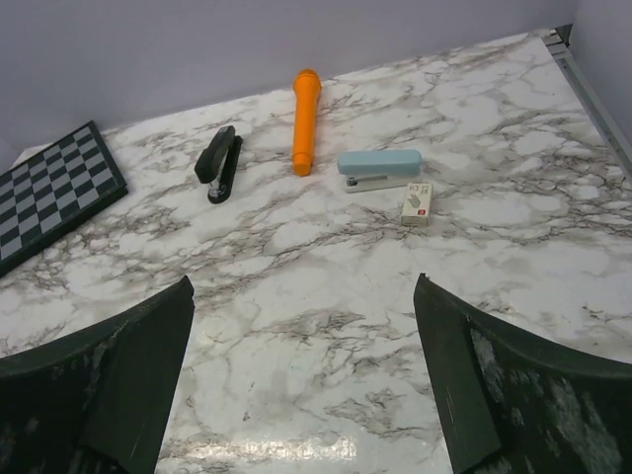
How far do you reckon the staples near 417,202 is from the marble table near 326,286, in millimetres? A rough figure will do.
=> 147mm.
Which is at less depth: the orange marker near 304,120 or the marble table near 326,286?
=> The marble table.
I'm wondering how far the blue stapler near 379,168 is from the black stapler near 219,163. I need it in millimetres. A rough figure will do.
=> 245mm.
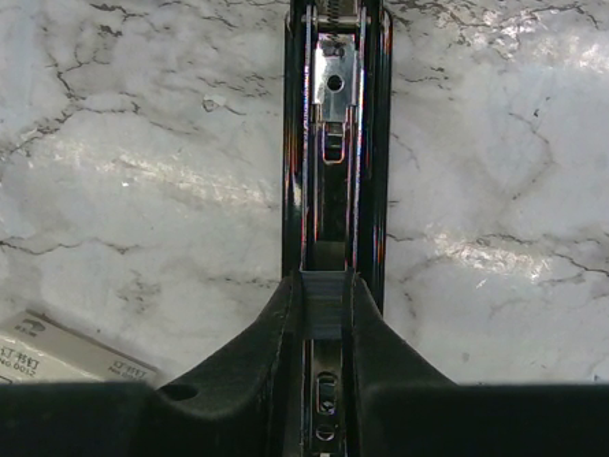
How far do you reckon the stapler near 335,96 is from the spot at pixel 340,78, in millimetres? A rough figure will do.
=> 5mm.
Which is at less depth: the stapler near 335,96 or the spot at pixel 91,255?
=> The stapler near 335,96.
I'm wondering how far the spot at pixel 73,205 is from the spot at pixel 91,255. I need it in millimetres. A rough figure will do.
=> 18mm.
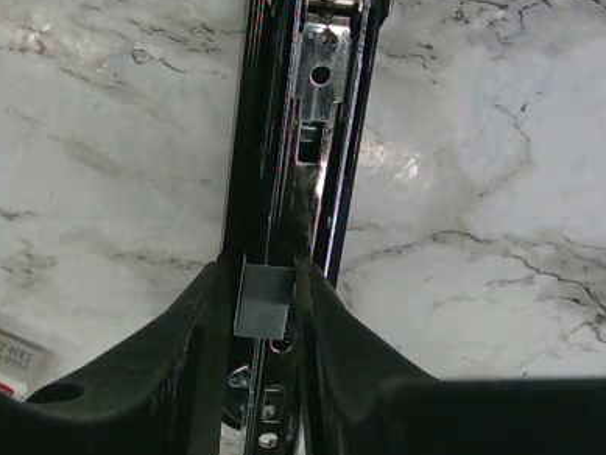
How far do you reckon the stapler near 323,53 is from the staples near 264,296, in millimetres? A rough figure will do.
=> 63mm.
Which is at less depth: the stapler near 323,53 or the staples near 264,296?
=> The stapler.
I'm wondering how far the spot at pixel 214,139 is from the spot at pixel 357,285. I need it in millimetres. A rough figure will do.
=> 66mm.
